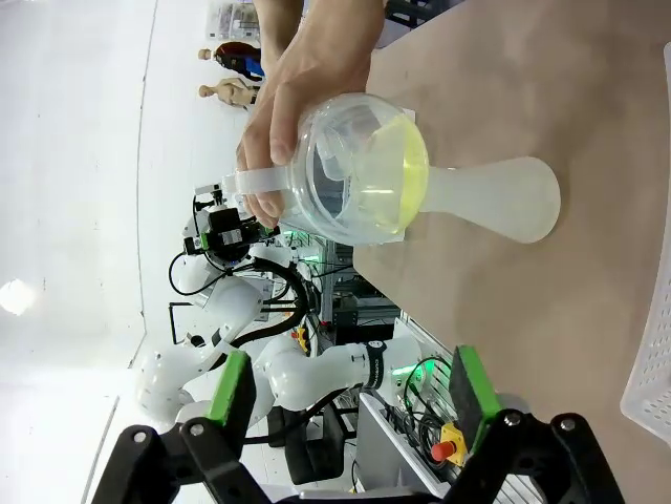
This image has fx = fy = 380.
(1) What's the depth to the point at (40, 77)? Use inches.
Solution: 134.4in
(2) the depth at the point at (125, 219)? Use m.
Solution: 4.304m
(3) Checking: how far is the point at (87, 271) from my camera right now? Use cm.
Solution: 420.4cm
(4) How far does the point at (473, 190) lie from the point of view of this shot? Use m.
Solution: 0.364m
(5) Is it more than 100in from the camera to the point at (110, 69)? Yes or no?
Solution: yes
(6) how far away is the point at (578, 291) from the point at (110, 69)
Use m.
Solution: 5.304m
